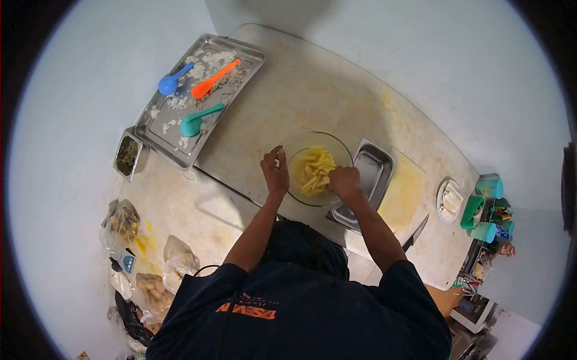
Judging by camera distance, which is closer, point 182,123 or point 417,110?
point 182,123

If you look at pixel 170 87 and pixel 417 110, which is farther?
pixel 417 110

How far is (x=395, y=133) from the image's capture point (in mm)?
696

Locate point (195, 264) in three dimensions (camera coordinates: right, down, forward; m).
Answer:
(-0.392, 0.312, 0.629)

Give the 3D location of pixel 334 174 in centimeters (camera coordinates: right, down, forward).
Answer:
(11.6, -3.7, 50.2)

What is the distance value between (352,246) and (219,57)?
3.297 feet

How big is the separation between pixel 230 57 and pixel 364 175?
77.9 cm

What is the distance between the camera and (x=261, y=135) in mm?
670

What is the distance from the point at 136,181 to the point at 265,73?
762 mm

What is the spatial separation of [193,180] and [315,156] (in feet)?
1.54

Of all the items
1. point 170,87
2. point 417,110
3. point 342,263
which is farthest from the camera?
point 417,110

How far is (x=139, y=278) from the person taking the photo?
586mm

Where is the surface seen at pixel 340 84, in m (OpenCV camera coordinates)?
(0.205, -0.439, 0.681)

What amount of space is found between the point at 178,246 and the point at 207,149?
43.0 cm

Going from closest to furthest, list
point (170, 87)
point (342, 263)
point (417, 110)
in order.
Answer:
point (342, 263) → point (170, 87) → point (417, 110)

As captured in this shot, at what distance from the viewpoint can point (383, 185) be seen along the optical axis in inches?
26.45

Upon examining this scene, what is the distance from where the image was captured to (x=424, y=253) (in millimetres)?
703

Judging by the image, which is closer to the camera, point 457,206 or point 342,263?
point 342,263

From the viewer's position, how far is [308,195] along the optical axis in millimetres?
660

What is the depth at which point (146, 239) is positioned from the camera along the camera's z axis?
639mm

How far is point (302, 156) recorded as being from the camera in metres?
0.65

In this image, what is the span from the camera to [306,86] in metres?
0.68

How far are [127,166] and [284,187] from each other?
75.3 cm
